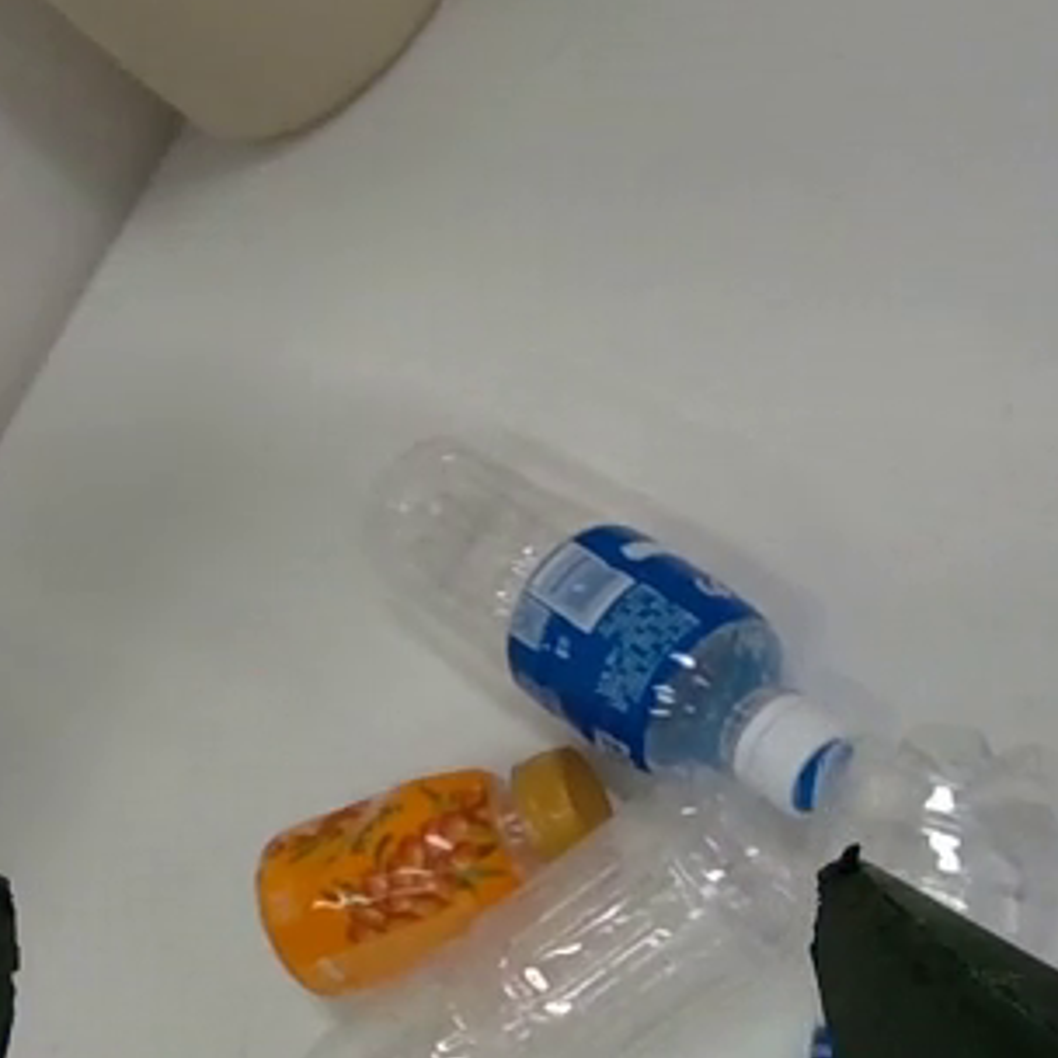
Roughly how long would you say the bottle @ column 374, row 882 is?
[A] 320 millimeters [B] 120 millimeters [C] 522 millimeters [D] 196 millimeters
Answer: [B]
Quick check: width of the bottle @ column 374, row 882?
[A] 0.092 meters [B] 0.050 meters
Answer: [B]
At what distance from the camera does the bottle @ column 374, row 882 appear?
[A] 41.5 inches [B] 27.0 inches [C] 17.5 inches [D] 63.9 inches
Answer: [C]
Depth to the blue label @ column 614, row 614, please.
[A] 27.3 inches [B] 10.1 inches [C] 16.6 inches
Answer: [C]
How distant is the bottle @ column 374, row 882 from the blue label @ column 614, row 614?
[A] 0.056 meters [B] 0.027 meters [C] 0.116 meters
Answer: [C]
